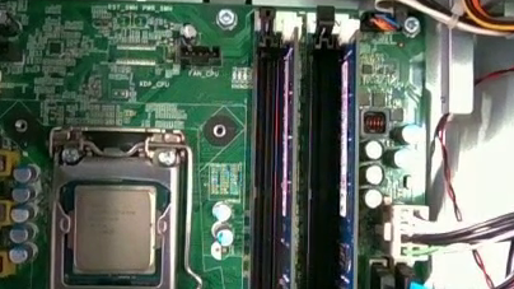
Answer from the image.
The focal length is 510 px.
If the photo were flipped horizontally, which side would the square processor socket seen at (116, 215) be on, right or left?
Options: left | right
right
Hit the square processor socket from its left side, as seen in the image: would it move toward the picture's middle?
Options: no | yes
yes
